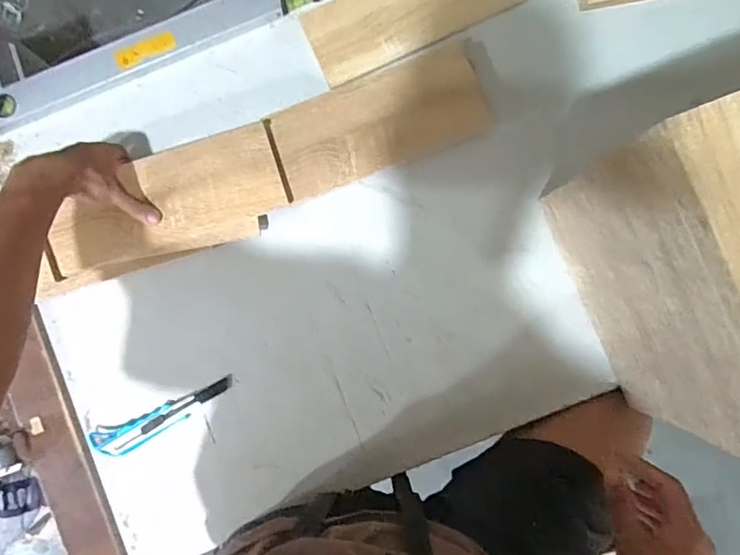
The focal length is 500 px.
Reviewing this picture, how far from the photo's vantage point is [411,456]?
2.238ft

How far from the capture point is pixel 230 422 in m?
0.68

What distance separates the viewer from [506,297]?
0.68m

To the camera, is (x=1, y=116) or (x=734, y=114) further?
(x=1, y=116)

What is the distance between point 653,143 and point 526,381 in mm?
366

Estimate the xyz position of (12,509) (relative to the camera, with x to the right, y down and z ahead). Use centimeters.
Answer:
(-103.8, 67.4, 138.7)

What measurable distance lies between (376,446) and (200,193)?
40.9 cm

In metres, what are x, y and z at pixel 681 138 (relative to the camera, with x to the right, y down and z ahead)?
(0.236, -0.106, 0.397)

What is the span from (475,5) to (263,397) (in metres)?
0.61

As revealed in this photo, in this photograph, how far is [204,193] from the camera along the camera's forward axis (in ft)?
2.08

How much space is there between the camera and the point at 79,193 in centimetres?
53.0

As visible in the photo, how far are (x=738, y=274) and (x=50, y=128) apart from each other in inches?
32.27

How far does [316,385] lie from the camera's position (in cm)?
68.6

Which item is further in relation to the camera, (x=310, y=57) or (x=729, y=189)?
(x=310, y=57)

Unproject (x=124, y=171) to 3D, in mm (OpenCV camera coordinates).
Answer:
(-312, -135, 615)

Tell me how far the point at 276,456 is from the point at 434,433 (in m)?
0.22

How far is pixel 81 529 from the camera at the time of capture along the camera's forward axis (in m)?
0.65

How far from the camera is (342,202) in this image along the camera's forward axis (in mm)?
679

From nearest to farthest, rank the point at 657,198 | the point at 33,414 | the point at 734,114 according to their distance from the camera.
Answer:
1. the point at 734,114
2. the point at 657,198
3. the point at 33,414

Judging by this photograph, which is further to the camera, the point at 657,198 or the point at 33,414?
the point at 33,414

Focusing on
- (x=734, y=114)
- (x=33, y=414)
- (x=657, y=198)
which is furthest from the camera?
(x=33, y=414)

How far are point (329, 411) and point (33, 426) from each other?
1.317ft

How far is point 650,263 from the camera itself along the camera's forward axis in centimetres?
48.9
